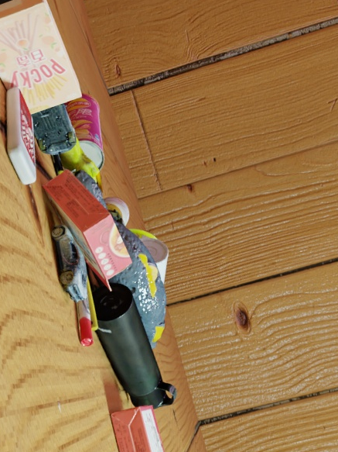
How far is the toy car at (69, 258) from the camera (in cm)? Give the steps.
Edges: (64, 225), (77, 302)
Physical size across the view ≈ 9.7 cm
Size in the image = √((77 − 64)² + (302 − 225)²) = 78 px
Focal length ≈ 710 px
Depth = focal length × physical size / size in the image = 710 × 9.7 / 78 = 88.3 cm
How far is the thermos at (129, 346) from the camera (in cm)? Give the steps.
Edges: (101, 286), (156, 407)
Physical size across the view ≈ 19.7 cm
Size in the image = √((156 − 101)² + (407 − 286)²) = 133 px
Depth = focal length × physical size / size in the image = 710 × 19.7 / 133 = 105.2 cm
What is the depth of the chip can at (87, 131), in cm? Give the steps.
Edges: (77, 98), (103, 167)
Physical size across the view ≈ 12.9 cm
Size in the image = √((103 − 77)² + (167 − 98)²) = 74 px
Depth = focal length × physical size / size in the image = 710 × 12.9 / 74 = 123.8 cm
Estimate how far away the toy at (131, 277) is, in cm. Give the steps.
Edges: (76, 172), (159, 340)
Physical size across the view ≈ 28.8 cm
Size in the image = √((159 − 76)² + (340 − 172)²) = 187 px
Depth = focal length × physical size / size in the image = 710 × 28.8 / 187 = 109.3 cm
